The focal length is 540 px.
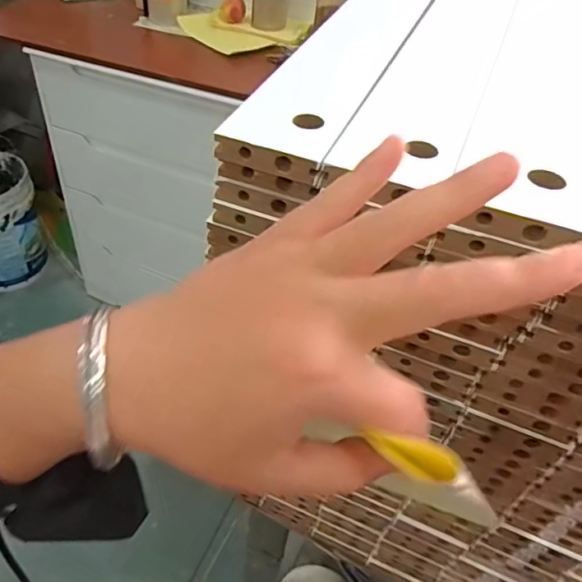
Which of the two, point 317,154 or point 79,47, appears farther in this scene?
point 79,47

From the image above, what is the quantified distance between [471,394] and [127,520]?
18.1 centimetres

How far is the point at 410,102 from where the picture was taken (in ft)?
0.88

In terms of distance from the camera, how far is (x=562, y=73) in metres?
0.31

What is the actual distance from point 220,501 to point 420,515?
1.05 metres

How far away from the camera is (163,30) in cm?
124.9

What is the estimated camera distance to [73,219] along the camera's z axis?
1.42 m

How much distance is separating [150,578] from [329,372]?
1.24 metres

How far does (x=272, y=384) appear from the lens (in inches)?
6.23

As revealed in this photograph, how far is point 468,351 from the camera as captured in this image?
0.875 ft

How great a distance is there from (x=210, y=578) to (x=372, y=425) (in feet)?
4.06

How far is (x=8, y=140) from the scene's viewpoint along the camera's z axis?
6.156 feet

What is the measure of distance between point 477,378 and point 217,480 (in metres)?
0.16

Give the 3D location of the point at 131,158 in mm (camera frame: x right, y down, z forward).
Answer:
(-417, -346, 1354)

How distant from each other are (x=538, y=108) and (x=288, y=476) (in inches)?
8.42

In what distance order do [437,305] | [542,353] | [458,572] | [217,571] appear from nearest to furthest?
[437,305] → [542,353] → [458,572] → [217,571]

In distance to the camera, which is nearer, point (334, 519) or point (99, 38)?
point (334, 519)

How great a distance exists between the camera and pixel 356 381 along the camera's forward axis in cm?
16.6

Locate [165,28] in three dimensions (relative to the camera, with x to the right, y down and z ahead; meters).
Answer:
(-0.301, -0.625, 1.244)

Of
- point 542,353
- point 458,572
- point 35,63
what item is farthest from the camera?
point 35,63

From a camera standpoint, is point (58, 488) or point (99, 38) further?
point (99, 38)

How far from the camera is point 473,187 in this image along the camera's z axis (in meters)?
0.18

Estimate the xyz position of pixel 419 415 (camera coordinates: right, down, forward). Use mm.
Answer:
(41, 41, 186)
